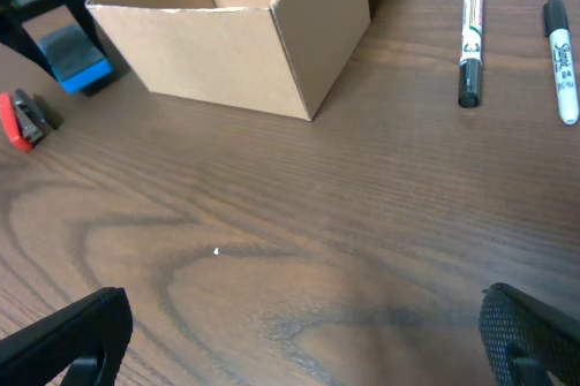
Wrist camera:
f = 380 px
The approach depth from the fingertips to the box seen at <231, 38> is about 192mm.
The lateral shift required before the jaws line up with the box seen at <231, 38> is 48mm to the left.
In end-effector coordinates, the vertical delta from the gripper's pointing axis to the box seen at <231, 38> is 52mm up.
